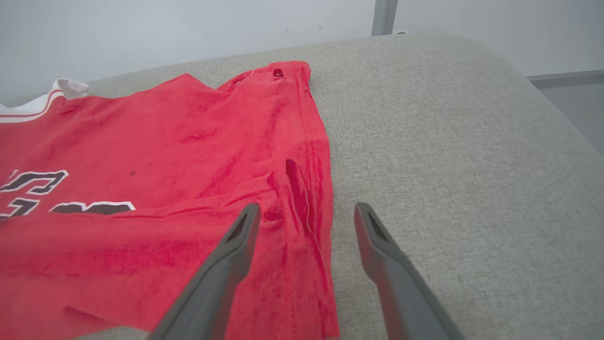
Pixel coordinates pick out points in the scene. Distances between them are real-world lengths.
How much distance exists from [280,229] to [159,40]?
0.482 m

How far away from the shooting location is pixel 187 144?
199mm

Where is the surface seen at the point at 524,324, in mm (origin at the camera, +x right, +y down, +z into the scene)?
(122, 85, 119)

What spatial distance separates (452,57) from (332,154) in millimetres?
207

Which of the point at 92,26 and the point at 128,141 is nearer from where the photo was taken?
the point at 128,141

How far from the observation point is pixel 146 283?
0.133m

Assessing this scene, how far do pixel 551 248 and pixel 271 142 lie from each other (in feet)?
0.663

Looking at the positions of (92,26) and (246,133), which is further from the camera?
(92,26)

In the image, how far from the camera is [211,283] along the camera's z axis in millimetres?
67

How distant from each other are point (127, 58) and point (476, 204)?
0.606 m

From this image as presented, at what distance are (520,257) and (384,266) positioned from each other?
0.127m

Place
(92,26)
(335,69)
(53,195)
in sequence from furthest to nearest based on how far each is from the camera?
(92,26), (335,69), (53,195)

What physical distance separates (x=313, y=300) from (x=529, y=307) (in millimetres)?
122

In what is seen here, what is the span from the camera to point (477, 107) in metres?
0.211

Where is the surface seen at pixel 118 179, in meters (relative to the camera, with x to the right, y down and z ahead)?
(-0.148, 0.009, 0.184)

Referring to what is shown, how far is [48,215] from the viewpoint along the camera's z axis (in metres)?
0.157

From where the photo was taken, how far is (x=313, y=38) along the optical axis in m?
0.467

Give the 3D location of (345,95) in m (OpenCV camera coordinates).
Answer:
(0.044, -0.074, 0.233)

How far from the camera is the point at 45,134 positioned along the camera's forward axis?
0.220 metres

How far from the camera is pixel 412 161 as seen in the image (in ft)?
0.593

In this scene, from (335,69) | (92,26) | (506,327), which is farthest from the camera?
(92,26)

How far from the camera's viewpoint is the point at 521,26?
0.513 metres

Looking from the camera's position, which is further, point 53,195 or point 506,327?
point 53,195
